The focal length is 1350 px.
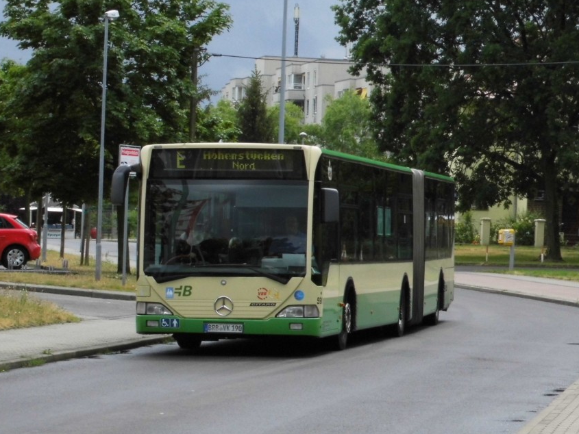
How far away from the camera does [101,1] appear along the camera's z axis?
38.9 metres

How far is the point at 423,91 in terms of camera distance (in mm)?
60939

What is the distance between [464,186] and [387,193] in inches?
1539

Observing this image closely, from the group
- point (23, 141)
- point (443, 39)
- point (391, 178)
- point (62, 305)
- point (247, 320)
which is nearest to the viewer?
point (247, 320)

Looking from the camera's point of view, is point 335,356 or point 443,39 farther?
point 443,39

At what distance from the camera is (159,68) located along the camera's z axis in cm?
3951

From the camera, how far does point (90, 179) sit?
40.3 metres

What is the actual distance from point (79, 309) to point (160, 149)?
9.11 m

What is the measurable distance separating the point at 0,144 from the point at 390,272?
28.0m

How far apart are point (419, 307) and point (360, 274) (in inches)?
179

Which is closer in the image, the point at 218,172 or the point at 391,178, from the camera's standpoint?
the point at 218,172

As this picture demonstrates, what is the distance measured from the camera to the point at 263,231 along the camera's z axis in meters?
17.5

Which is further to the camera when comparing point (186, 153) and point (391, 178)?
point (391, 178)

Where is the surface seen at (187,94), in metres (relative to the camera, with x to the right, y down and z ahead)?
(-3.04, -3.64, 40.10)

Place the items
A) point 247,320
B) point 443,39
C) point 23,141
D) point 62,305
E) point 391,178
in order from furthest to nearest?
point 443,39, point 23,141, point 62,305, point 391,178, point 247,320

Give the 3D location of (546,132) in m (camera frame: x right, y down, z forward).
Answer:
(10.63, -3.50, 55.79)

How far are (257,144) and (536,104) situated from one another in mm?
40486

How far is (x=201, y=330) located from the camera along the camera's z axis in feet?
57.6

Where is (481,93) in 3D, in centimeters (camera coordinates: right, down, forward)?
(833, -537, 5857)

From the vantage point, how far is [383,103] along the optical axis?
2487 inches

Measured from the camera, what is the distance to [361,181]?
20243 millimetres

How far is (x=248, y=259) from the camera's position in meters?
17.5

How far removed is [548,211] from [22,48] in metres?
27.5
